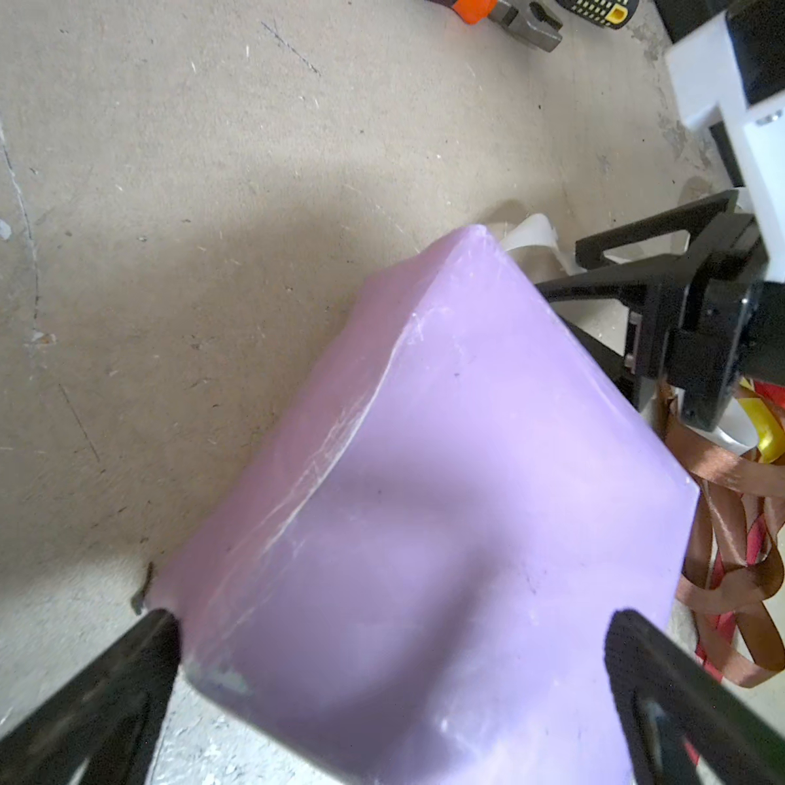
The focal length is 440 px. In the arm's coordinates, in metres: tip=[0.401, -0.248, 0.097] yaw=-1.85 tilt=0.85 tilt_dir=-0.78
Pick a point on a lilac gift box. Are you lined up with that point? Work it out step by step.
Lilac gift box: pixel (441, 510)
Going straight down, the gripper lands at: (296, 584)
Error right in the picture ≈ 0.017 m
Error up in the picture ≈ 0.026 m
Picture right, in the arm's axes = (cos(yaw), sin(yaw)) = (cos(-1.85), sin(-1.85)) = (-0.276, -0.961)
Picture up, in the arm's axes = (-sin(yaw), cos(yaw)) = (0.961, -0.276)
Move = error right · picture right + error up · picture up = 0.017 · (-0.276, -0.961) + 0.026 · (0.961, -0.276) = (0.020, -0.024) m
New position = tip + move = (0.401, -0.248) + (0.020, -0.024) = (0.421, -0.272) m
Length of the move = √(0.020² + (-0.024)²) = 0.031 m
Lined up (within 0.02 m)? 0.031 ≥ 0.02, so no
